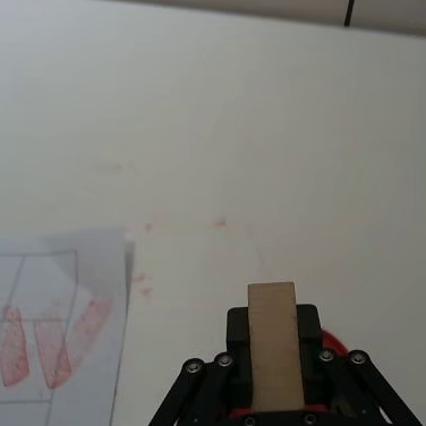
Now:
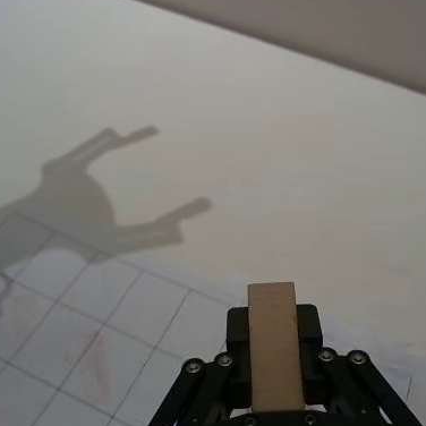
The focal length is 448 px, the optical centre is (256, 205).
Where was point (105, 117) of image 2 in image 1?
out of view
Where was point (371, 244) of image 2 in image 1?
[85, 154]
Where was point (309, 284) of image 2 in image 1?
[27, 207]
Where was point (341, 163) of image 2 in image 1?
[51, 89]
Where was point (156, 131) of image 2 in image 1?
out of view
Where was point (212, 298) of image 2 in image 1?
out of view
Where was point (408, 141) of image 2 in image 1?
[117, 54]
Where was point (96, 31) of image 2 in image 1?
out of view
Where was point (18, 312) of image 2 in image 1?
out of view
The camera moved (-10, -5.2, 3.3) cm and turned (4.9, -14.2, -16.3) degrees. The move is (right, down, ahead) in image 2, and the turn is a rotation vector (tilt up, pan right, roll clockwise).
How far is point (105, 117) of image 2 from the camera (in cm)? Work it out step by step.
Match in image 1: out of view, so can't triangulate
Depth by eye ≈ 34.8 cm
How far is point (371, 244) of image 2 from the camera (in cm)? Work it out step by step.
Match in image 1: (85, 154)
Lens distortion: small
Corrected for the turn = (85, 154) rotated by (-4.9, 14.2, 16.3) degrees = (217, 166)
Shift in x = 217 - 371 = -154 px
Pixels from centre = 217 - 256 = -39 px
Depth = (focal length · move right - pixels from centre · move ahead) / shift = (448 · (-10) - (-39) · 3.3) / (-154) = (-4480 - (-128.7)) / (-154) = -4351.3 / (-154) = 28.3 cm
